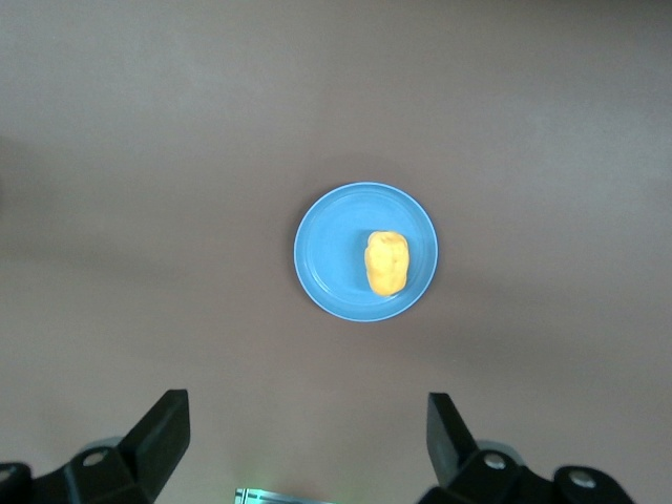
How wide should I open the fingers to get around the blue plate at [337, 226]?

198mm

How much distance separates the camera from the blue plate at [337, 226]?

568mm

